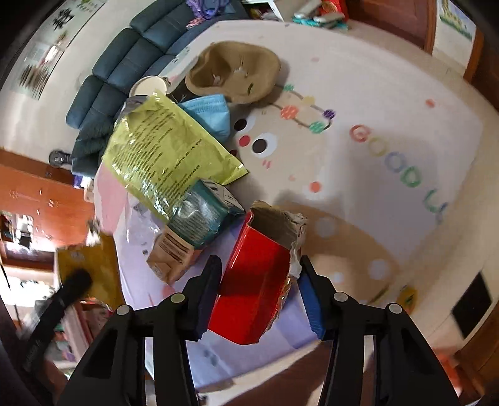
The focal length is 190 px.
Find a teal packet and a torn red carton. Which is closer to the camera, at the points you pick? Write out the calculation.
Teal packet: pixel (199, 215), depth: about 18.3 cm
Torn red carton: pixel (255, 275), depth: about 10.9 cm
Depths: 10.9 < 18.3
Closer: torn red carton
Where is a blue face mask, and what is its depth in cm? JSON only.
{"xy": [209, 112], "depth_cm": 20.2}
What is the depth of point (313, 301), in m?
0.08
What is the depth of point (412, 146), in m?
0.15
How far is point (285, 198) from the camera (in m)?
0.21
